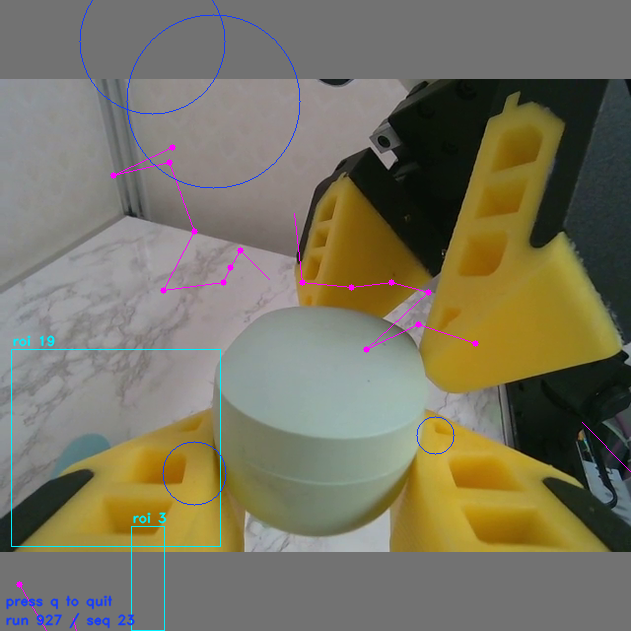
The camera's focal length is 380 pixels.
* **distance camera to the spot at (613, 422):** 484 mm.
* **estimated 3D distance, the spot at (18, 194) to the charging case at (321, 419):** 706 mm.
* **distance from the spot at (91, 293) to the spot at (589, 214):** 626 mm.
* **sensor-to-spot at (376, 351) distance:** 73 mm.
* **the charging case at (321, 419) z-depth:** 55 mm.
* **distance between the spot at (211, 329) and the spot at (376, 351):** 489 mm.
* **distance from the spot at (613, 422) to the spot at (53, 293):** 784 mm.
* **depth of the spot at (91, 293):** 566 mm.
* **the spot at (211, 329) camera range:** 537 mm.
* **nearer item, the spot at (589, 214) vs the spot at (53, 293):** The spot at (589, 214).
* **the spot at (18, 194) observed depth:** 570 mm.
